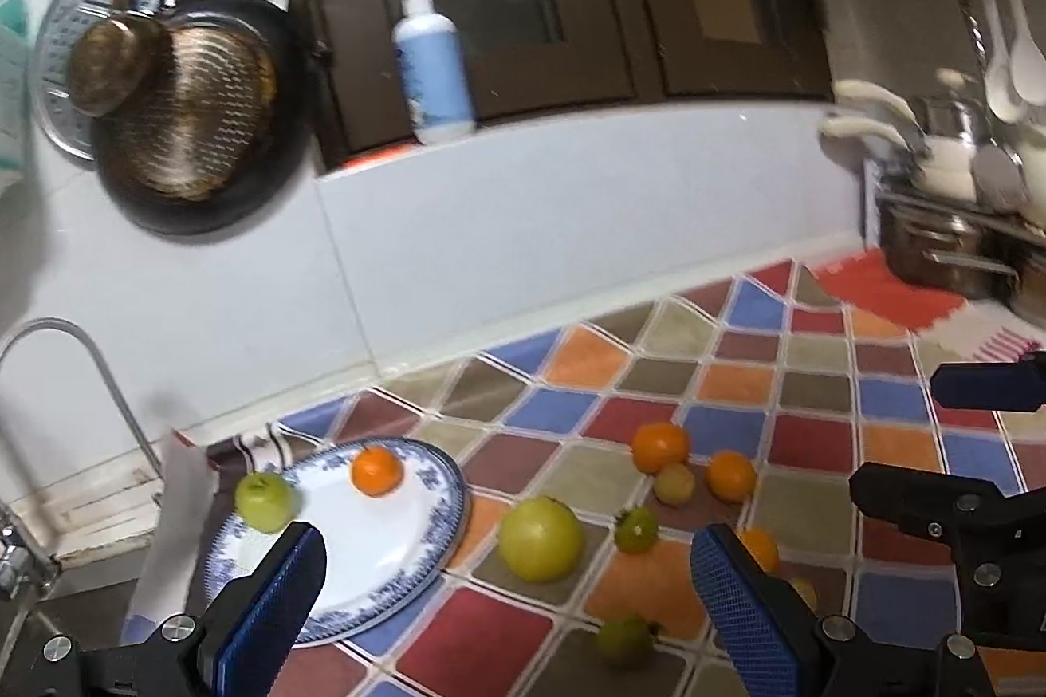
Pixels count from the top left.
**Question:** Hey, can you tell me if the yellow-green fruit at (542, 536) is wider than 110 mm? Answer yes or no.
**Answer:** No.

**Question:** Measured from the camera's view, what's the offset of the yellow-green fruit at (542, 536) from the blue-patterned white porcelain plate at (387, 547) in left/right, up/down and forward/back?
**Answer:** Right 104 mm; up 30 mm; back 64 mm.

